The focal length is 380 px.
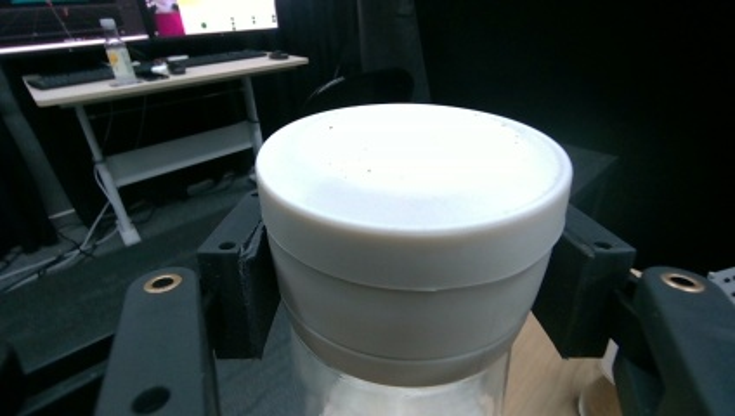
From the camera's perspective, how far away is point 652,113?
2.262ft

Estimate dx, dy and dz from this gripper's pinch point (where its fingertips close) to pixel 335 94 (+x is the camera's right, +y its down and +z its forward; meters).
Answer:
(-0.102, -0.332, 0.956)

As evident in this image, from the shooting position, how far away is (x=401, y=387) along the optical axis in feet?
0.243

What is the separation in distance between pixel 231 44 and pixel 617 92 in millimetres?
1811

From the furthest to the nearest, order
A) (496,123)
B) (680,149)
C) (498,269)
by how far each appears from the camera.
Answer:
(680,149), (496,123), (498,269)

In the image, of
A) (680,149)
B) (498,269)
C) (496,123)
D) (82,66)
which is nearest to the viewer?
(498,269)

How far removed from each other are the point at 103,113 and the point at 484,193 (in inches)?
79.99

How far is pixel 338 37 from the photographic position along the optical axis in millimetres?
2299

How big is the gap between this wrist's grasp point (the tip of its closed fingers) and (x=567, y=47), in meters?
0.868

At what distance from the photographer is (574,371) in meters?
0.378

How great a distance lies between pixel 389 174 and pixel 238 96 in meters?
2.177

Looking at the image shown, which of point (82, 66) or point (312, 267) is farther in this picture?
point (82, 66)

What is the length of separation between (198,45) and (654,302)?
2.140 metres

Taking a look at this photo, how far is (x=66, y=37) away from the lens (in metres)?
1.497

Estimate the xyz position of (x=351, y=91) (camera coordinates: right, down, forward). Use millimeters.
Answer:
(-49, -343, 1097)

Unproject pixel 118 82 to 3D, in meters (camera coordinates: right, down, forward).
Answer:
(-0.913, -0.464, 1.369)

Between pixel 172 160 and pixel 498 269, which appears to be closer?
pixel 498 269

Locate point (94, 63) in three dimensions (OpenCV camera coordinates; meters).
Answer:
(-1.153, -0.614, 1.574)

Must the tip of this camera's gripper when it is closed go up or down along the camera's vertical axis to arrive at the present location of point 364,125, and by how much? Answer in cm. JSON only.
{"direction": "up", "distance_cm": 2.6}

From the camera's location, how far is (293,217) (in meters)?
0.061

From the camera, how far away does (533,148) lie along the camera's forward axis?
0.252ft

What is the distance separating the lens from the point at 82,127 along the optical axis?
149.2 cm

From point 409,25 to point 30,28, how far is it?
4.730 feet

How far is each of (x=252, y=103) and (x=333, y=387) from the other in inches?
80.61

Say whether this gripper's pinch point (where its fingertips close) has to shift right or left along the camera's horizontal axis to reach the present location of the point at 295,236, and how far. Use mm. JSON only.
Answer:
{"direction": "left", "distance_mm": 22}

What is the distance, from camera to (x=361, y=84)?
1.109 metres

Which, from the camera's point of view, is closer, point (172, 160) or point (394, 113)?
point (394, 113)
